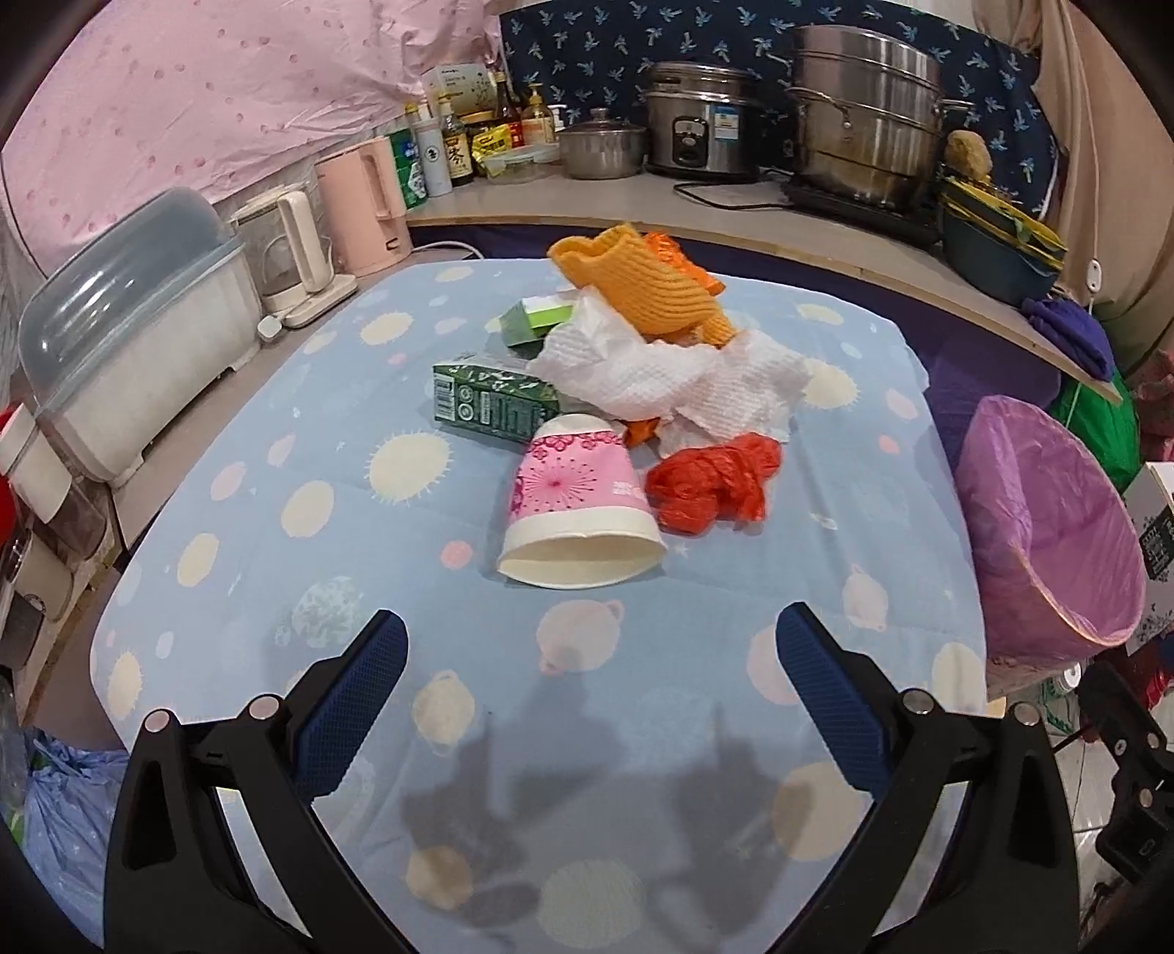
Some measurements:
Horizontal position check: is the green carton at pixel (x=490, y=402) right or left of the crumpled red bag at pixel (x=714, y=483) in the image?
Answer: Left
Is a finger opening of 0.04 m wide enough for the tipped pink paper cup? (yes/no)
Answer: No
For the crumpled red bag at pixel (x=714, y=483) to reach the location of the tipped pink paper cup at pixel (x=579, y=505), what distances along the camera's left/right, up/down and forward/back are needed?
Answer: 0.073 m to the left, 0.011 m down and 0.022 m back
